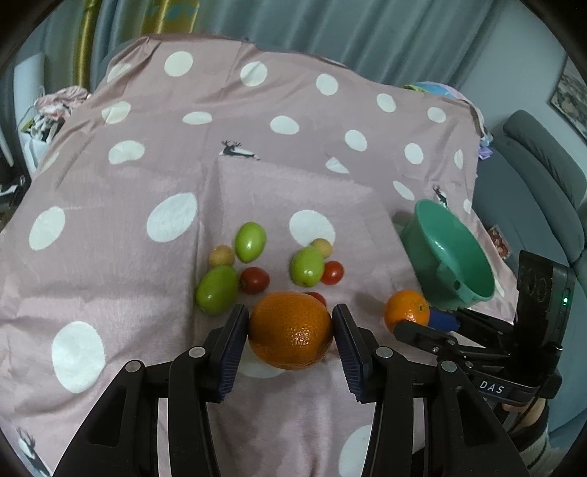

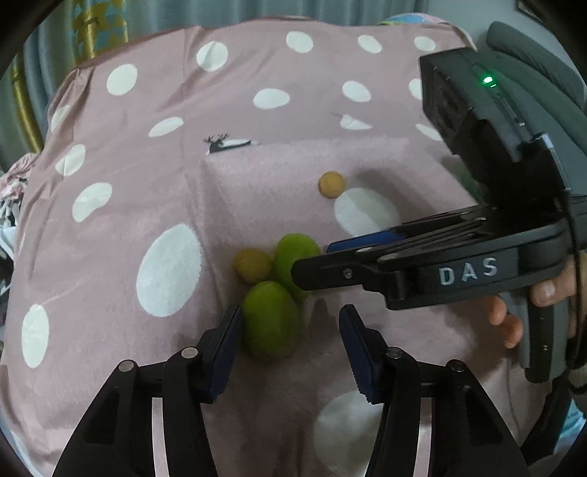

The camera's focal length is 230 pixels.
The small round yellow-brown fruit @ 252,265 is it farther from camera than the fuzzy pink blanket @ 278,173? no
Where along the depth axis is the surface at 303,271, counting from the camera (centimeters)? 12.4 cm
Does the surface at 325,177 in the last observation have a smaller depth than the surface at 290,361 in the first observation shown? no
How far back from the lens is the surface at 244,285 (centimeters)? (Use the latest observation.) 15.1 cm
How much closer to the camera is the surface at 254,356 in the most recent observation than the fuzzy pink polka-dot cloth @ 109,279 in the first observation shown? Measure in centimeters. 4.4 cm
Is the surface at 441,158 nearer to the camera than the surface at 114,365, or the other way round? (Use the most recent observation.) the surface at 114,365
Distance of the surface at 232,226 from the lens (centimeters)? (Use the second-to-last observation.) 26.8 cm
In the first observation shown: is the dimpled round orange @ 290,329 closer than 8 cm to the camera no
